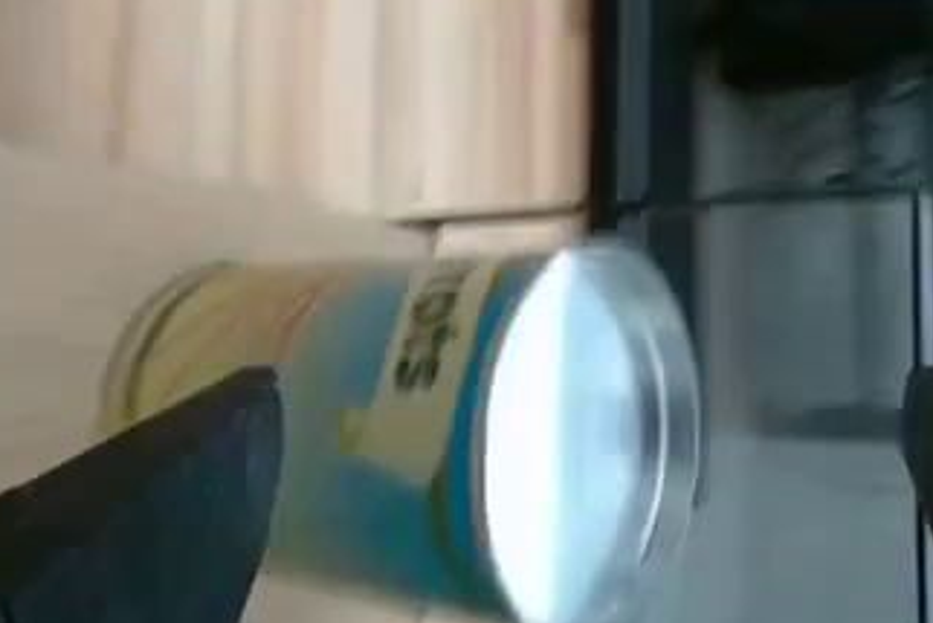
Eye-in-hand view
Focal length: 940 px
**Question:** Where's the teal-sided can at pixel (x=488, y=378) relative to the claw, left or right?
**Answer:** Left.

